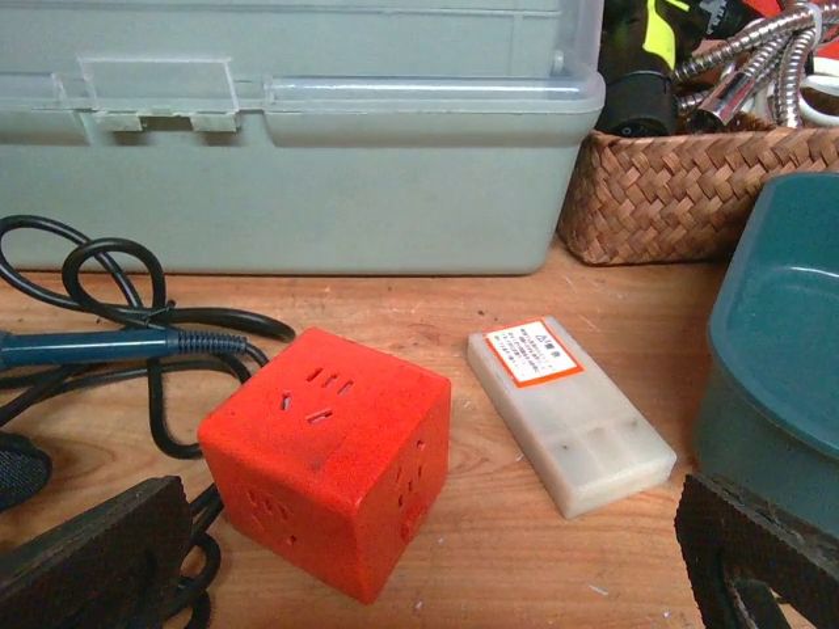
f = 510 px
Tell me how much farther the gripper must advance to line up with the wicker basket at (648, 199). around 23.7cm
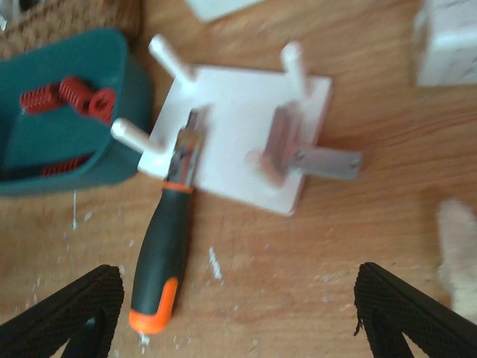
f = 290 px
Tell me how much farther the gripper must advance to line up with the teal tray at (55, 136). around 27.3cm
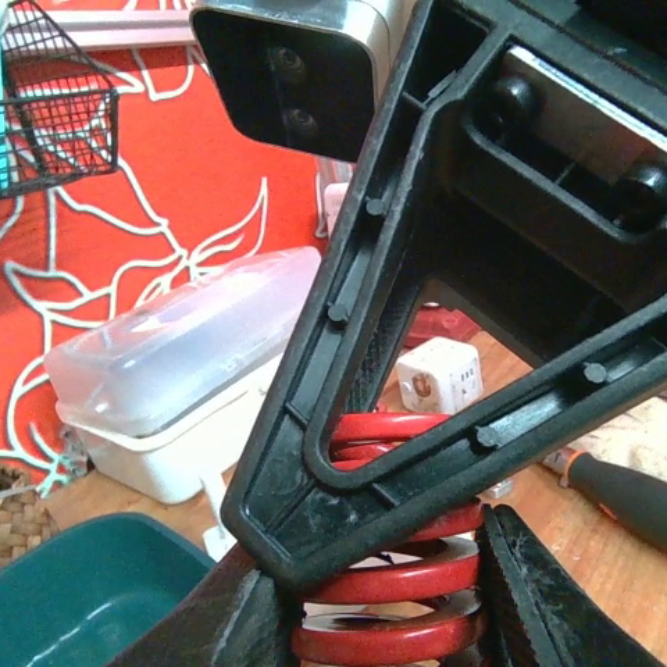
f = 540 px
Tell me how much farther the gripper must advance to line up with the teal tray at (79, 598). around 16.8cm
